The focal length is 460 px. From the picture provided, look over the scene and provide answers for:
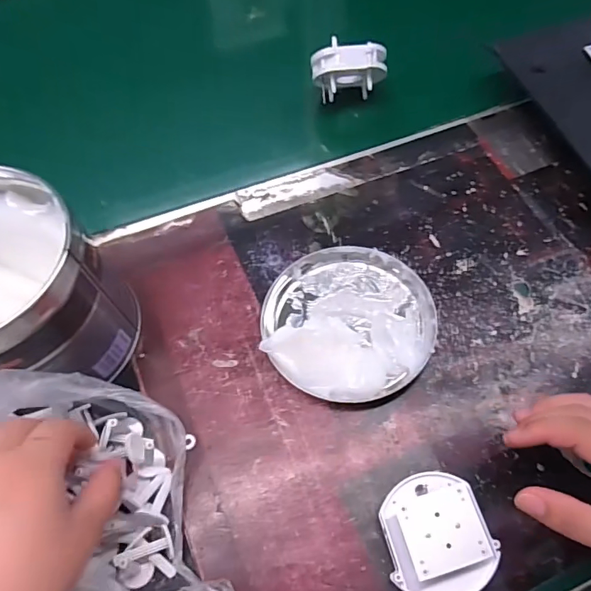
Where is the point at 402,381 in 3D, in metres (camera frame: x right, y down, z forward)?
(0.078, 0.064, 0.316)

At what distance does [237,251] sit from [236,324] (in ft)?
0.23

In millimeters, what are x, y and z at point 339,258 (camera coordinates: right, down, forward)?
(38, -27, 381)

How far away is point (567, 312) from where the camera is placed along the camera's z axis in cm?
33.8

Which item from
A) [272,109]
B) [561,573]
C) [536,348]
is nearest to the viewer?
[561,573]

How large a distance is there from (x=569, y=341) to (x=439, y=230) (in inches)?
5.49

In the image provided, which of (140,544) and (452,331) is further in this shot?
(452,331)

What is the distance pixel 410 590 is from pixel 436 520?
4.2 cm

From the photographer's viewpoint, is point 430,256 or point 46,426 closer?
point 46,426

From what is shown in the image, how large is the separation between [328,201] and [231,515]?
0.27 meters

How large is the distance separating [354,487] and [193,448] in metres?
0.11

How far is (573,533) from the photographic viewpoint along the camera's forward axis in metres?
0.21

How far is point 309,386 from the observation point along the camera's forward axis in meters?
0.31

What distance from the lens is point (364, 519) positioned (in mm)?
274

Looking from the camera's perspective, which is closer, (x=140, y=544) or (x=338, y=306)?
(x=140, y=544)

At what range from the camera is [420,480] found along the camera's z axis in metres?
0.26

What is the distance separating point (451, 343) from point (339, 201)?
0.535ft

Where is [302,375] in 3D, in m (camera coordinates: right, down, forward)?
(0.006, 0.058, 0.316)

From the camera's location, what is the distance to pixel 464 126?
45.7cm

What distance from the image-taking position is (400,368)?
322 mm

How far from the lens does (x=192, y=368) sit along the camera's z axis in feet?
1.12

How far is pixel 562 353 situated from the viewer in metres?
0.32

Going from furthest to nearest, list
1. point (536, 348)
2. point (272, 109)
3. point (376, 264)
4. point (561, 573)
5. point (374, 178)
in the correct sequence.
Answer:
point (272, 109) → point (374, 178) → point (376, 264) → point (536, 348) → point (561, 573)
